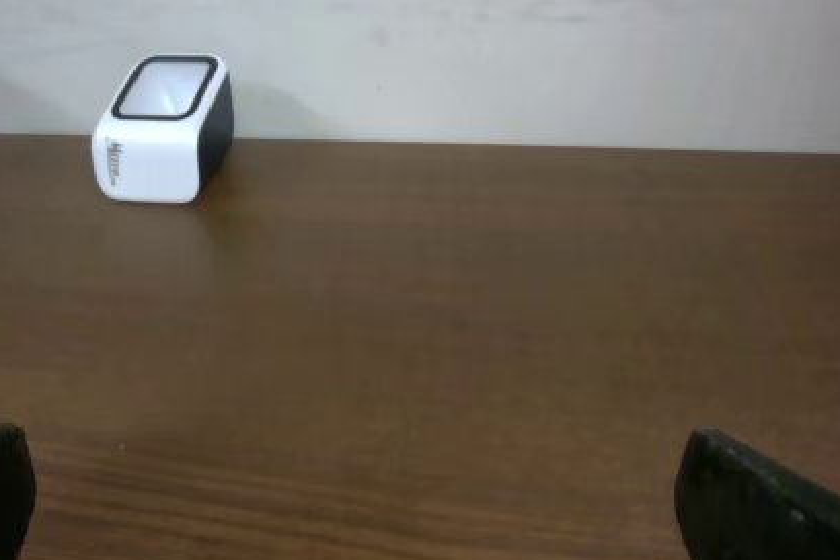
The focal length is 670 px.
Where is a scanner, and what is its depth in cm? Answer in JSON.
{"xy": [163, 132], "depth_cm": 51.9}
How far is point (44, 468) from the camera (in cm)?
31.4
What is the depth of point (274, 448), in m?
0.32
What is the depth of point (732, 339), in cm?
37.2
